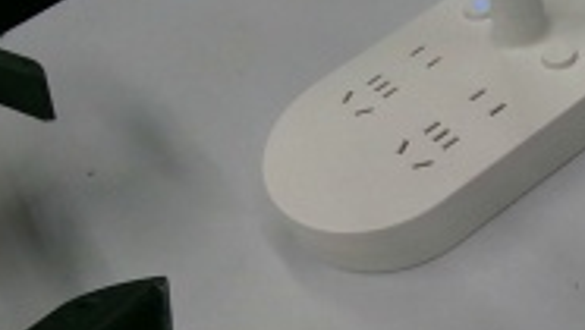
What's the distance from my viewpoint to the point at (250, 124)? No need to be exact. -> Roughly 373 mm.
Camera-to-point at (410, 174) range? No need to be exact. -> Roughly 266 mm.
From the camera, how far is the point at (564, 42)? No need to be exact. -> Roughly 279 mm.
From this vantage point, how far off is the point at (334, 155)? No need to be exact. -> Roughly 288 mm.
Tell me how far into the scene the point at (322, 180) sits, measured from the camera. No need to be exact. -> Roughly 281 mm.
